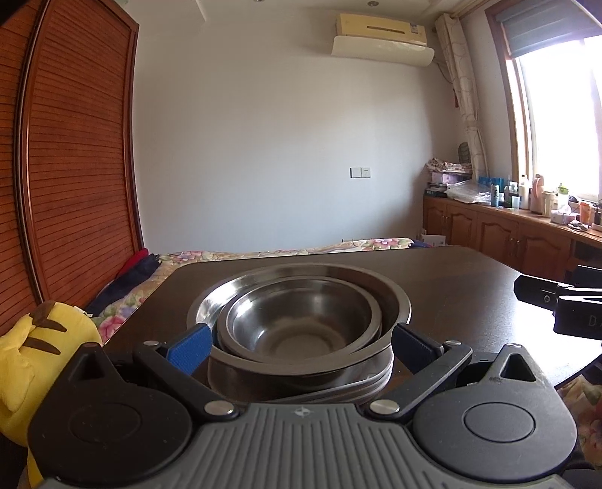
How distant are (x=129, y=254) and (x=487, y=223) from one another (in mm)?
2065

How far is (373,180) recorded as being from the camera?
225.6cm

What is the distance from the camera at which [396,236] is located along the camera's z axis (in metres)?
2.41

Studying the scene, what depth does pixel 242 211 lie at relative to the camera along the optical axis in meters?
2.23

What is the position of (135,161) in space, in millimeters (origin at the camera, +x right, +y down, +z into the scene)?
(-1454, -870, 1997)

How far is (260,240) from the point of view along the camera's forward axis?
2316 mm

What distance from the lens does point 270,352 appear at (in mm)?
243

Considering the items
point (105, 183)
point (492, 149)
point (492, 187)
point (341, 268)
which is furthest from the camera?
point (492, 149)

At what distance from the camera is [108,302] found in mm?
783

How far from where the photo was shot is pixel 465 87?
5.510ft

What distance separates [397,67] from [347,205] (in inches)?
54.53

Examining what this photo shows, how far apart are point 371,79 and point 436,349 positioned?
8.298 ft

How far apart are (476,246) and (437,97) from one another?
147.3 centimetres

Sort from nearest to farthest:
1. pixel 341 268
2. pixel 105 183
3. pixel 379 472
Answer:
pixel 379 472 → pixel 341 268 → pixel 105 183

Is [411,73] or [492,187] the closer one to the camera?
[492,187]

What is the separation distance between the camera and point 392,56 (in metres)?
1.83

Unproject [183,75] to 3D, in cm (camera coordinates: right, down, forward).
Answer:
(-102.5, -158.4, 182.7)

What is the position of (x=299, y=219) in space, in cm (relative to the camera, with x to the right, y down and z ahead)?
(-3.6, -34.8, 229.7)

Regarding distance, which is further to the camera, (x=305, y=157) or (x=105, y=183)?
(x=305, y=157)

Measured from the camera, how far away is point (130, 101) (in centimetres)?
105.7

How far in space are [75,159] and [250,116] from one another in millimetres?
1563

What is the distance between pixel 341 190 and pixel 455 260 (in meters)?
1.83

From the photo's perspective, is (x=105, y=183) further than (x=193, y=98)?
No
